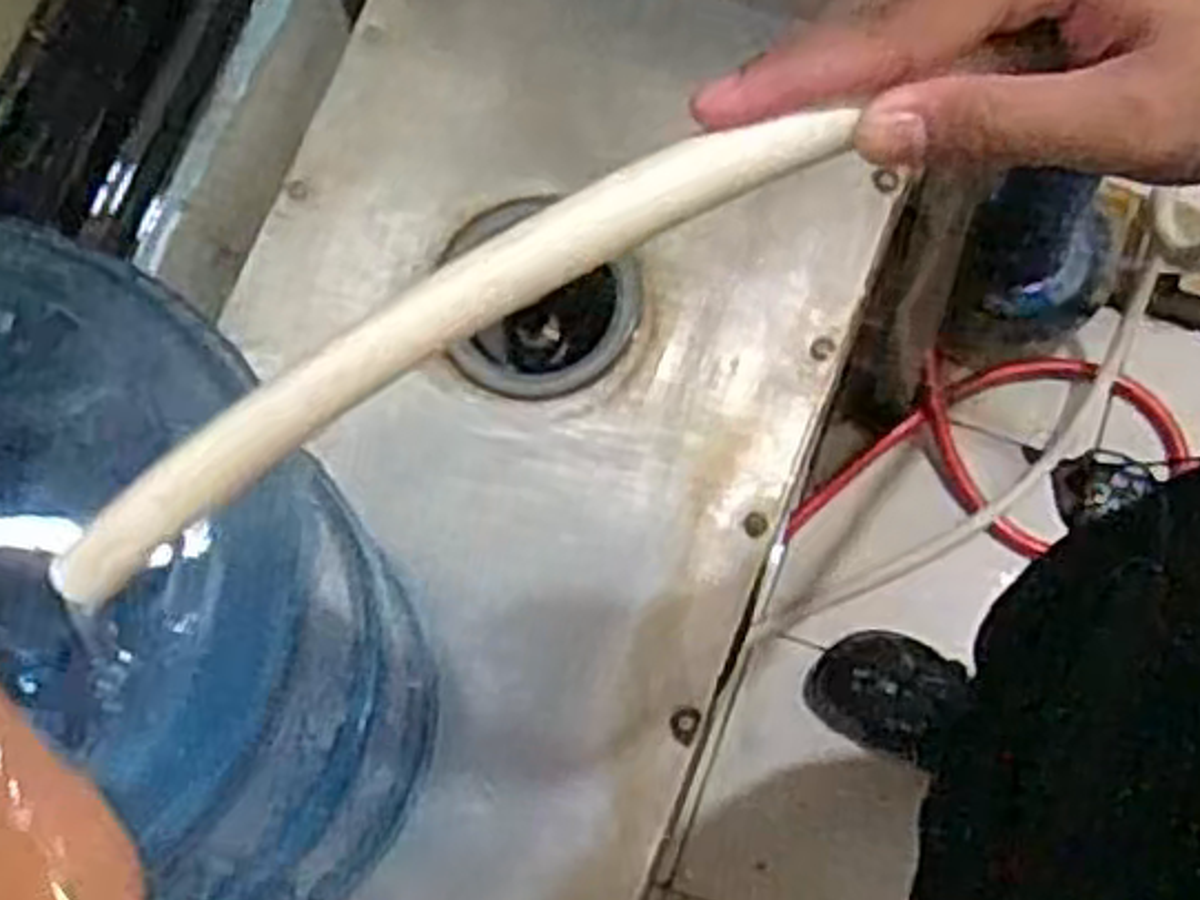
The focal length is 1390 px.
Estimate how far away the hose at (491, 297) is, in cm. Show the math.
Edges: (51, 585), (836, 110)
Real span: about 23.0 cm
Span in the image = sqrt((836 - 51)^2 + (585 - 110)^2) = 918 px
Depth = focal length * real span / span in the image = 1390 * 23.0 / 918 = 34.8 cm
